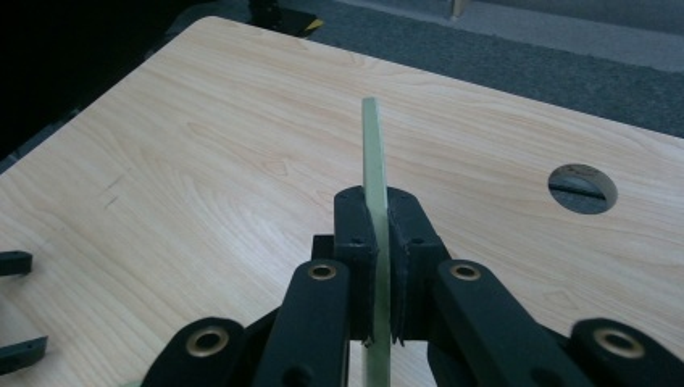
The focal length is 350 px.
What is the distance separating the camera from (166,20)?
1.472 metres

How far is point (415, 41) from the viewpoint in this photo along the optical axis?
1.349m

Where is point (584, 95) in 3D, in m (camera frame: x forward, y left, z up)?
(1.068, -0.747, 0.299)

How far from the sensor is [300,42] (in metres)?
0.457

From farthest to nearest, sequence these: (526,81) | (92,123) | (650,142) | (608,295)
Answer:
(526,81), (92,123), (650,142), (608,295)

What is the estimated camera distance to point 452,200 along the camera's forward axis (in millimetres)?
296

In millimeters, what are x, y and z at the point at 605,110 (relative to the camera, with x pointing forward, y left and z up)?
(1026, -780, 244)

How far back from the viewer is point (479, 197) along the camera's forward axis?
29.4cm

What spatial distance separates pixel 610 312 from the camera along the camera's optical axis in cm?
23.1

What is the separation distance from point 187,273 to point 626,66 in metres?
1.395

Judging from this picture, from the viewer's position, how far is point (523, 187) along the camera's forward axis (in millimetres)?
292

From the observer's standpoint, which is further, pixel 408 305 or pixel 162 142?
pixel 162 142

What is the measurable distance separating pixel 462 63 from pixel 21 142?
150.3 centimetres

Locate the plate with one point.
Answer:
(371, 153)

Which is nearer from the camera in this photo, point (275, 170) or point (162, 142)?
point (275, 170)

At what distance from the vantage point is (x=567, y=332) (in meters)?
0.229

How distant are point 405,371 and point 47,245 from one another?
0.354 m

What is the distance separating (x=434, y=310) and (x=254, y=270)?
23.8 centimetres
